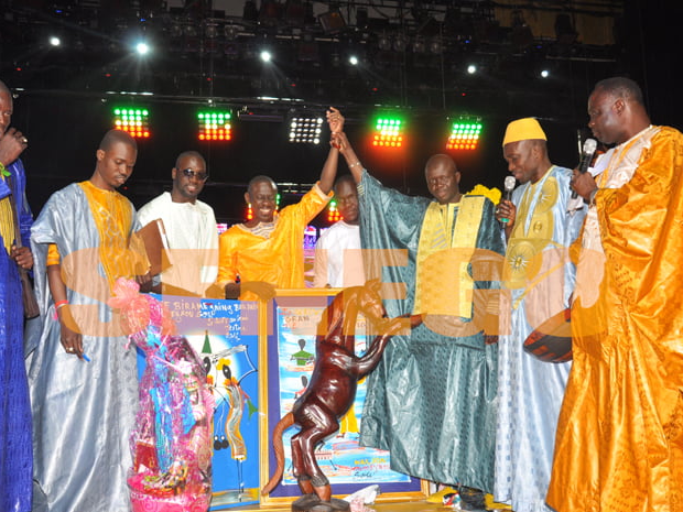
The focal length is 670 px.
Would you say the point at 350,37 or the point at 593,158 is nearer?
the point at 593,158

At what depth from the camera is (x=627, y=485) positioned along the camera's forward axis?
298 centimetres

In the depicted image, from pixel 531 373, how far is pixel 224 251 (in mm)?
2819

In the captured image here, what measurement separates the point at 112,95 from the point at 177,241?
227 inches

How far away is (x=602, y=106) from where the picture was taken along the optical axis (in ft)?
11.5

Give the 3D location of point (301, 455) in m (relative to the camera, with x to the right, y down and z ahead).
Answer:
(-0.24, 1.20, 4.00)

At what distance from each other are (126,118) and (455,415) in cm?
844

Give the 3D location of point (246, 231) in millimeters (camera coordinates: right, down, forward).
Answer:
(-813, -207, 5685)

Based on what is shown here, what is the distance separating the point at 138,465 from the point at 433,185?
2593 mm

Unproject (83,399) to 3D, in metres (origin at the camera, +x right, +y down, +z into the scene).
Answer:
(-1.52, 0.84, 3.93)

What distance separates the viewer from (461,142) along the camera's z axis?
11.8 m

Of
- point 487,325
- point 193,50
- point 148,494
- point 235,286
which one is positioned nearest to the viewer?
point 148,494

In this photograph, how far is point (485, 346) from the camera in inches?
171

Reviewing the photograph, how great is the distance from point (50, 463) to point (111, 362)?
64 cm

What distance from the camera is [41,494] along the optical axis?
3.79 m

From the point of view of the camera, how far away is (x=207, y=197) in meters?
11.9

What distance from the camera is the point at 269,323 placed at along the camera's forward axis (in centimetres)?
458

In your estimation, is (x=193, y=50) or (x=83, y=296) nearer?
(x=83, y=296)

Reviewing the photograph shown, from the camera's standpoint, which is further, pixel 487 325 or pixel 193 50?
pixel 193 50

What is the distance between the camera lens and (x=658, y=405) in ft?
9.87

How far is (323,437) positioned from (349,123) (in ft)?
26.3

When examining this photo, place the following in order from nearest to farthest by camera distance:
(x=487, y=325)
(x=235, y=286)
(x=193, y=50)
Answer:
(x=487, y=325)
(x=235, y=286)
(x=193, y=50)

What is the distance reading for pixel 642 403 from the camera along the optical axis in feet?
9.83
